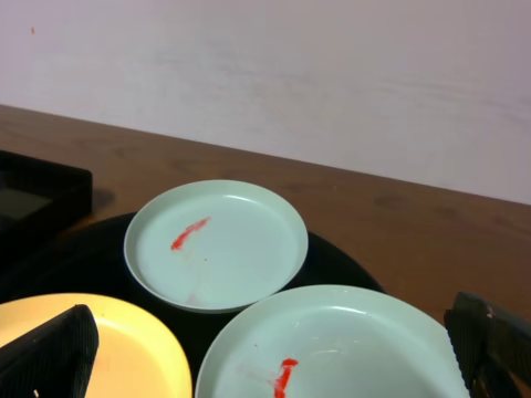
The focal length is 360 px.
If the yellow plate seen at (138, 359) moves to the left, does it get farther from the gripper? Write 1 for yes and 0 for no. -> 1
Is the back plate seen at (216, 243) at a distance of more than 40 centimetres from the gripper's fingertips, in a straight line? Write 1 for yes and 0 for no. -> 0
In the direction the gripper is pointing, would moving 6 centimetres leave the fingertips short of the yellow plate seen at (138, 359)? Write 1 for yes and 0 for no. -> 1
